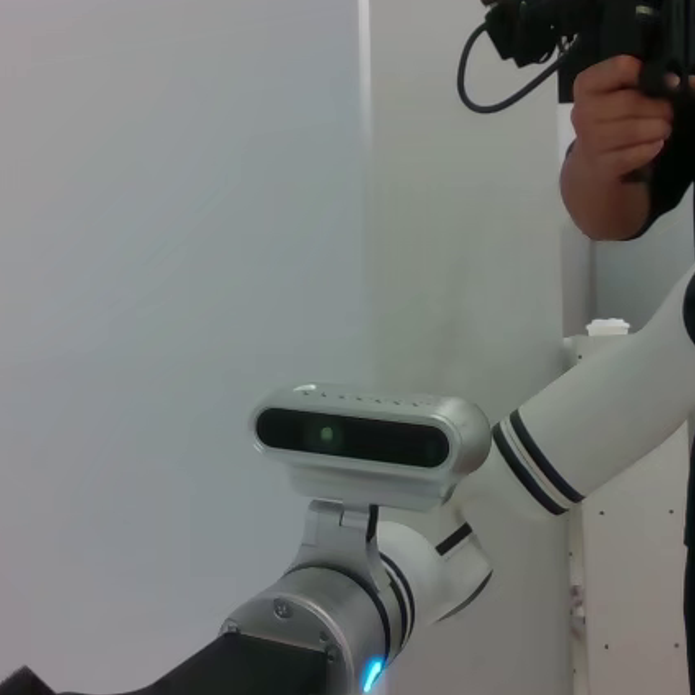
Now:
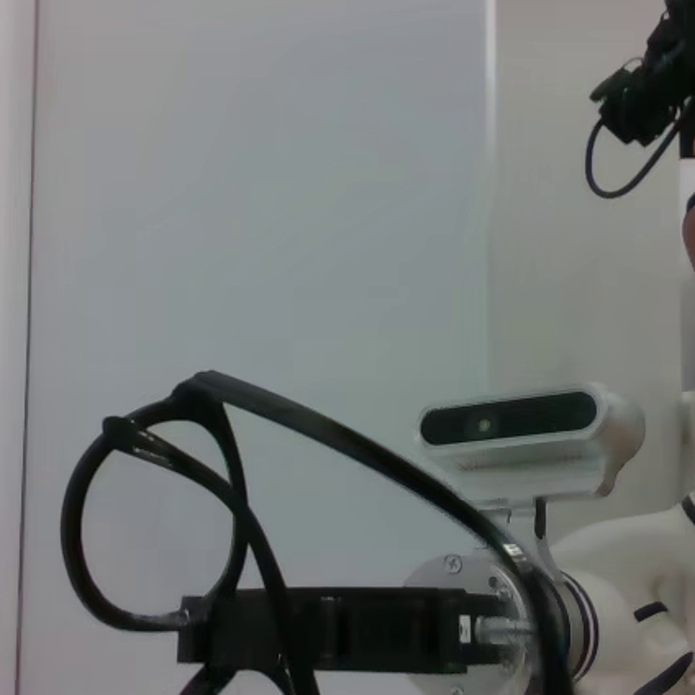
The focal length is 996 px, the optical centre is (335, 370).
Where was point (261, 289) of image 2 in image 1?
[140, 254]
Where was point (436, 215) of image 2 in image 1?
[315, 177]
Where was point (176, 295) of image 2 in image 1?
[52, 262]
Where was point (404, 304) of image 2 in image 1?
[285, 266]
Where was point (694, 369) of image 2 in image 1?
[576, 313]
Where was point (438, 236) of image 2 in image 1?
[317, 198]
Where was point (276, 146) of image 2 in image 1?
[150, 107]
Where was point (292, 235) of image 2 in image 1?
[170, 198]
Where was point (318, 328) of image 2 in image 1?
[200, 293]
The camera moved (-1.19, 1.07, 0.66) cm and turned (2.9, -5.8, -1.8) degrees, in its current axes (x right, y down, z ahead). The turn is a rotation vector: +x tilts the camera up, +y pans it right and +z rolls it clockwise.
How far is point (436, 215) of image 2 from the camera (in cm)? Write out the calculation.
In image 1: (315, 177)
Lens distortion: small
Corrected for the turn = (315, 177) rotated by (-2.9, 5.8, 1.8) degrees = (421, 229)
Shift in x = 421 - 436 = -15 px
Pixels from centre = 421 - 335 = 86 px
Depth = (focal length * move right - pixels from centre * move ahead) / shift = (996 * (-1.19) - 86 * 0.66) / (-15) = (-1185.24 - 56.76) / (-15) = -1242 / (-15) = 82.8 cm
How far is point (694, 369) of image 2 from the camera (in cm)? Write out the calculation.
In image 1: (576, 313)
Lens distortion: small
Corrected for the turn = (576, 313) rotated by (-2.9, 5.8, 1.8) degrees = (686, 372)
Shift in x = 686 - 694 = -8 px, too small to triangulate
Depth ~ 339.9 cm
